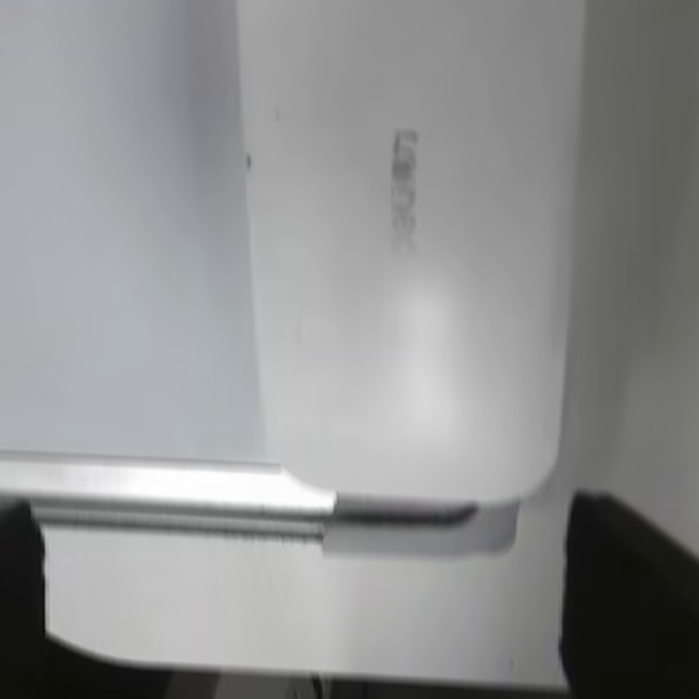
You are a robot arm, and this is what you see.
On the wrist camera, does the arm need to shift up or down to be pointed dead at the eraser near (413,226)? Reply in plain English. Shift up, then it points at the eraser near (413,226).
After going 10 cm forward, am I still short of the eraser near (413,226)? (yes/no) no
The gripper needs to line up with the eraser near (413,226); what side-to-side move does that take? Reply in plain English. I'd say 2.3 cm to the right.
